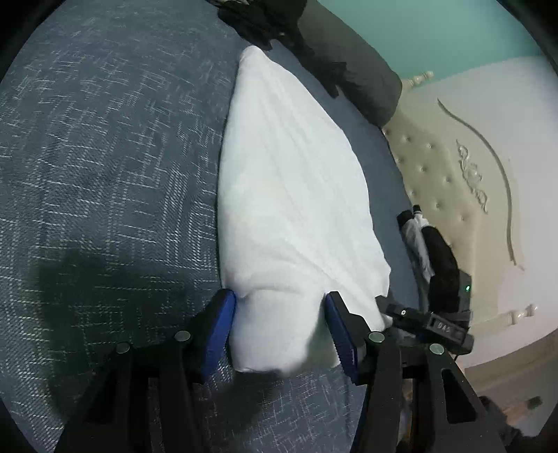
Q: In this picture, how far from the camera is point (206, 413)? I need it in metres.
A: 0.082 metres
Q: From the camera, how far is point (153, 350)? I need it in metres.
A: 0.064 metres
Q: Relative to point (219, 316), how far back does point (208, 66) sit? I need it in metres.
A: 0.065 metres
